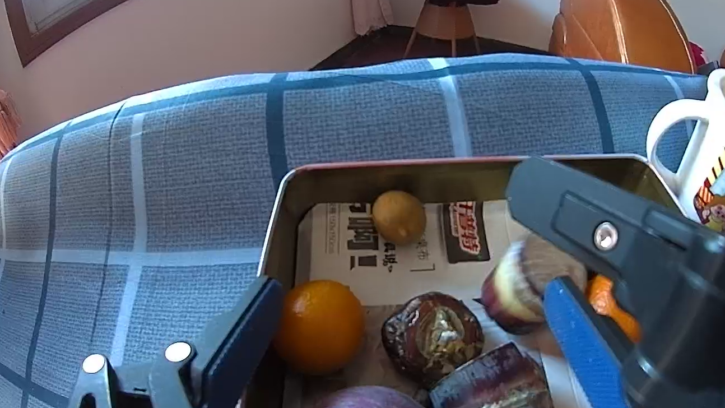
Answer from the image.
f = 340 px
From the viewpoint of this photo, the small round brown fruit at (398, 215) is 16 cm away.
